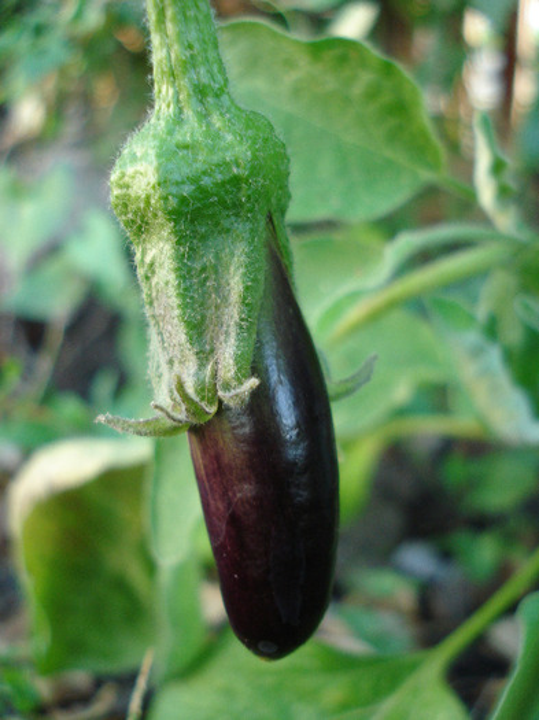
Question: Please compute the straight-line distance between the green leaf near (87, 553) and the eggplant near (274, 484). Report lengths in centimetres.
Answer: 17.5 centimetres.

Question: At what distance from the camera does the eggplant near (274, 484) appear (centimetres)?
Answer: 21.5 centimetres.

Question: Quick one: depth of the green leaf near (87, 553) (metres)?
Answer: 0.375 metres.

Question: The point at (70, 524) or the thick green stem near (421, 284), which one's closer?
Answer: The thick green stem near (421, 284).

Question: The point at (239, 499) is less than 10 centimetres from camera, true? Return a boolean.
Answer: False

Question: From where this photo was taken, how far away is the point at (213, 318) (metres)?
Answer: 0.224 metres.

